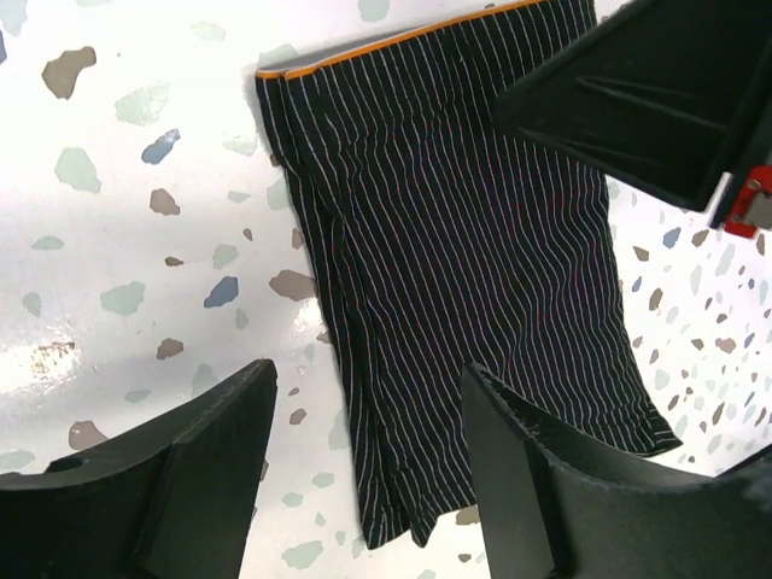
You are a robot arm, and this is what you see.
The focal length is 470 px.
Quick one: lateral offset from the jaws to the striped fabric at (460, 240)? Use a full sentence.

Laterally, the striped fabric lies away from the gripper tips by 0.040 m to the right.

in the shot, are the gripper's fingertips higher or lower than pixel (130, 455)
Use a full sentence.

In the shot, the gripper's fingertips appear higher than pixel (130, 455).

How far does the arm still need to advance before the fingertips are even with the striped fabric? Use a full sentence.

Along the gripper's pointing direction, the striped fabric lies ahead of the fingertips by 0.087 m.

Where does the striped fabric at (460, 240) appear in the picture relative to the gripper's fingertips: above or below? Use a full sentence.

The striped fabric at (460, 240) appears above the gripper's fingertips in the picture.

